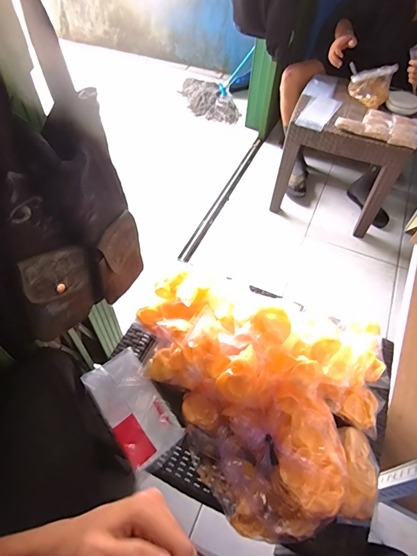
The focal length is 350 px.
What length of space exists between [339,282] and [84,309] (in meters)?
1.062

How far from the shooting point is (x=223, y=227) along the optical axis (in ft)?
5.091

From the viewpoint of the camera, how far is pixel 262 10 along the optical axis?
1397 mm

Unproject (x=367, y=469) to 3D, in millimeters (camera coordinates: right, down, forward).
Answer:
(262, 315, 579)

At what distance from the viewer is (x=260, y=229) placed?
157.2 centimetres

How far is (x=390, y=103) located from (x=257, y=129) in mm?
709

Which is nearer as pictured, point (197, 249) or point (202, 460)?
point (202, 460)

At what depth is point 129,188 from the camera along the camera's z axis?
1604mm

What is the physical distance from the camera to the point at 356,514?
0.557 metres

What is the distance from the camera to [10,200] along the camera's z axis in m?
0.466

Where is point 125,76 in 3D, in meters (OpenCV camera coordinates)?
(-0.553, -1.345, 2.350)

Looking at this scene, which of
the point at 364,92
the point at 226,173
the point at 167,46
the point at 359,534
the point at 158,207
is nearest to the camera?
the point at 359,534

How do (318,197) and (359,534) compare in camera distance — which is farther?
(318,197)

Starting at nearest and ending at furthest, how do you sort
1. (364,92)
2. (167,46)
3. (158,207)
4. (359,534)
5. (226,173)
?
(359,534) → (364,92) → (158,207) → (226,173) → (167,46)

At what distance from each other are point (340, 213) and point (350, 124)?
1.590 ft

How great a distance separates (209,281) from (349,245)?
0.650 m

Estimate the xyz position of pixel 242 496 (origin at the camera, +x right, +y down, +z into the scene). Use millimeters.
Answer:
(54, 346, 556)

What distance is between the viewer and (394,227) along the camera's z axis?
5.204 ft

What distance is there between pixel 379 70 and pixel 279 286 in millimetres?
871

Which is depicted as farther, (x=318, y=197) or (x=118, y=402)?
(x=318, y=197)

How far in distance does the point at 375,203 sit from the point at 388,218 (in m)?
0.283

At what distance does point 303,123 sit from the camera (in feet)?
4.134

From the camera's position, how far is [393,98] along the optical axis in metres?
1.337
